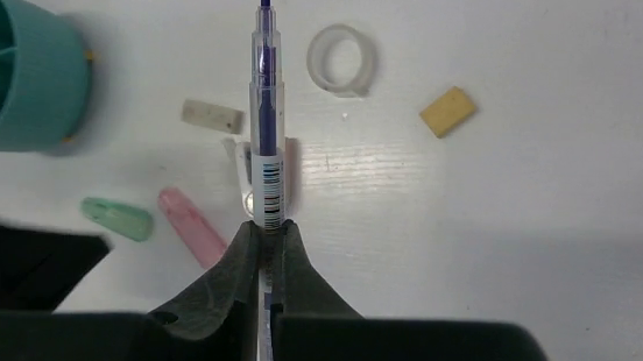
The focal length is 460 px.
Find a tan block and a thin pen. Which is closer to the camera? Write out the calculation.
Tan block: pixel (446, 110), depth ≈ 32.1 cm
Thin pen: pixel (268, 98), depth ≈ 13.5 cm
Comparison: 13.5 < 32.1
Closer to the camera: thin pen
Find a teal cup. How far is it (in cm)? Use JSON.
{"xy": [16, 85], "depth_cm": 37.3}
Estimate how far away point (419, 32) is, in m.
0.340
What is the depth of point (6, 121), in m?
0.384
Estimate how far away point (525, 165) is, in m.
0.311
